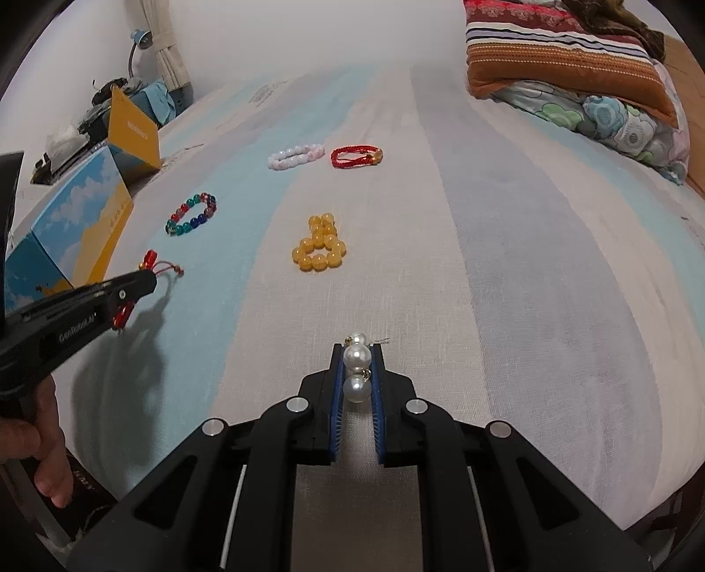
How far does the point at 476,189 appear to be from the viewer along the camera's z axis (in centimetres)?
23.7

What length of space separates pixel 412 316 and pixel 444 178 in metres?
0.169

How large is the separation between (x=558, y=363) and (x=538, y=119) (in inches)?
28.84

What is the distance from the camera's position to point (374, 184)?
0.812 ft

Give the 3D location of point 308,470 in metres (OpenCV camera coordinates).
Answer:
(-0.024, 0.085, 0.104)

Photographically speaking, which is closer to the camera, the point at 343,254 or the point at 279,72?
the point at 343,254

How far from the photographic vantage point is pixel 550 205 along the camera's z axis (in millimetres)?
220

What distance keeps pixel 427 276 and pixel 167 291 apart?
0.204 m

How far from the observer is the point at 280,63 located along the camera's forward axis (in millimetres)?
851

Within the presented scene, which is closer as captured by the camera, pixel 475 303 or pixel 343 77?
pixel 475 303

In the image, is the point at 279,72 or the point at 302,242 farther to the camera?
the point at 279,72

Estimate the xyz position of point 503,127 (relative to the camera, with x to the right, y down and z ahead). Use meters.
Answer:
(0.285, -0.316, 0.412)

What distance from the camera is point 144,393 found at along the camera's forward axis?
0.423ft

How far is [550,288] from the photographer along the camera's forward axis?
15.7cm

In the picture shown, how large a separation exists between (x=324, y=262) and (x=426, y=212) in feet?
0.319

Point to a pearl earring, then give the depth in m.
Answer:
(356, 357), 0.112 m

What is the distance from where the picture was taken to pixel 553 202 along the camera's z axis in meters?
0.224

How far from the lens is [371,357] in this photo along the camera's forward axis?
114 mm
